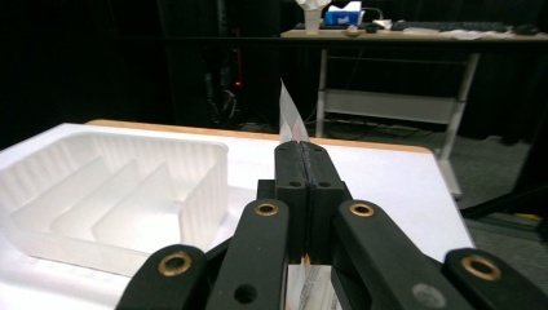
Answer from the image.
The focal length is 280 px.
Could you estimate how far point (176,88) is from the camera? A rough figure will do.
Maybe 1.5 meters.
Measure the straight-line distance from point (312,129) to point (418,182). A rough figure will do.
Roughly 1.6 meters in a straight line.
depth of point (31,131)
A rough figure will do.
Approximately 1.1 meters.
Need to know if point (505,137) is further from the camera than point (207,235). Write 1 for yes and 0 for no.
1
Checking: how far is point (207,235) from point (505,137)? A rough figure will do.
roughly 2.3 meters
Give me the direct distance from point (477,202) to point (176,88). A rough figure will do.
Estimated: 1.7 meters.
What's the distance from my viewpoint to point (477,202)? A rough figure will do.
Looks like 1.4 meters.
